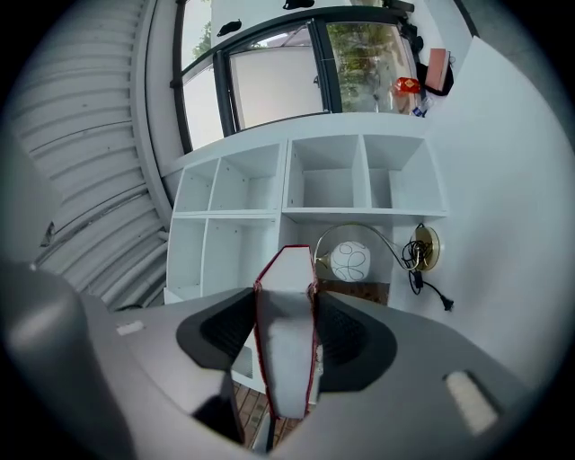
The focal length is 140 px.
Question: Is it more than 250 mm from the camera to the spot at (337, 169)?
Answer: Yes

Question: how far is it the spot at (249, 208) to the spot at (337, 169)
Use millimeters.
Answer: 509 mm

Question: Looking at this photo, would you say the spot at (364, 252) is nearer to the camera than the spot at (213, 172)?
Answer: Yes

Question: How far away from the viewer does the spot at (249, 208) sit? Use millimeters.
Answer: 744 mm

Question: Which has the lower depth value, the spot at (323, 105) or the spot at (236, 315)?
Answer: The spot at (236, 315)

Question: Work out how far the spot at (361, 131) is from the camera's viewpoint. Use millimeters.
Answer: 367 mm

